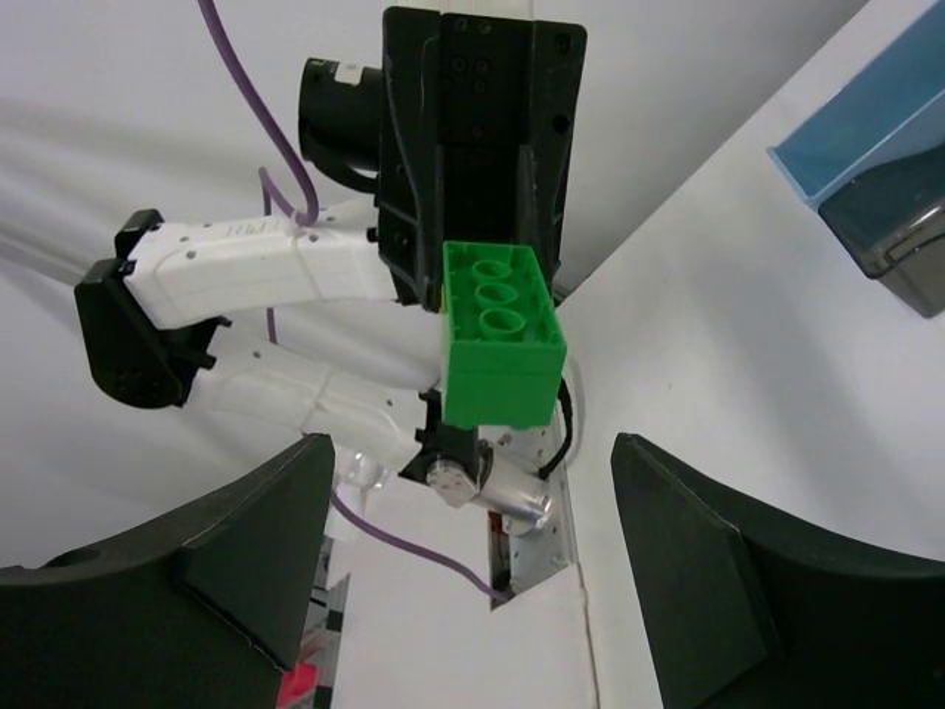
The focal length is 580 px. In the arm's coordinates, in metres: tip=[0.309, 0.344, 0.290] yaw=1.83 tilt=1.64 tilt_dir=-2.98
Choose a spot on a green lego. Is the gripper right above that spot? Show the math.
Green lego: pixel (504, 343)
Where the gripper would land: right of the picture
Gap right in the picture ≈ 0.020 m (measured in the arm's xy plane; from this camera angle, the point appears left of the landing spot)
Gap up in the picture ≈ 0.017 m
Picture right, in the arm's axes = (cos(yaw), sin(yaw)) = (cos(1.83), sin(1.83)) = (-0.256, 0.967)
Picture up, in the arm's axes = (-sin(yaw), cos(yaw)) = (-0.967, -0.256)
Move = gap right × picture right + gap up × picture up = 0.020 × (-0.256, 0.967) + 0.017 × (-0.967, -0.256) = (-0.022, 0.015) m
Goal = tip + move = (0.309, 0.344) + (-0.022, 0.015) = (0.287, 0.359) m
Distance to move = √((-0.022)² + 0.015²) = 0.027 m
Lined up (within 0.02 m)? 0.027 ≥ 0.02, so no
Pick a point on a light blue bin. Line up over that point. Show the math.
Light blue bin: pixel (888, 114)
Where the gripper would land: right of the picture
Gap right in the picture ≈ 0.156 m (measured in the arm's xy plane; from this camera angle, the point appears left of the landing spot)
Gap up in the picture ≈ 0.329 m
Picture right, in the arm's axes = (cos(yaw), sin(yaw)) = (cos(1.83), sin(1.83)) = (-0.256, 0.967)
Picture up, in the arm's axes = (-sin(yaw), cos(yaw)) = (-0.967, -0.256)
Move = gap right × picture right + gap up × picture up = 0.156 × (-0.256, 0.967) + 0.329 × (-0.967, -0.256) = (-0.358, 0.067) m
Goal = tip + move = (0.309, 0.344) + (-0.358, 0.067) = (-0.049, 0.411) m
Distance to move = √((-0.358)² + 0.067²) = 0.364 m
Lined up already (within 0.02 m)? 0.364 ≥ 0.02, so no
